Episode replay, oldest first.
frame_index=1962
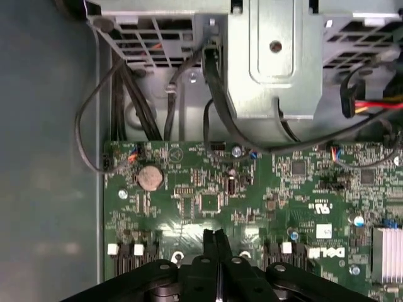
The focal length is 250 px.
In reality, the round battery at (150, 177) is 0.02 meters wide.
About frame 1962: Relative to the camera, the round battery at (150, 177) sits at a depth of 0.20 meters.
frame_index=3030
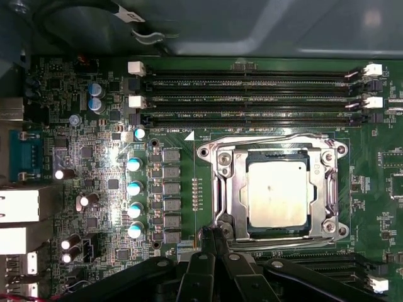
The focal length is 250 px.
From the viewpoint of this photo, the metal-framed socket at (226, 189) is 0.16 meters away.
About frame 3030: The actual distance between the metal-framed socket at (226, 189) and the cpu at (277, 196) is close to 0.03 meters.
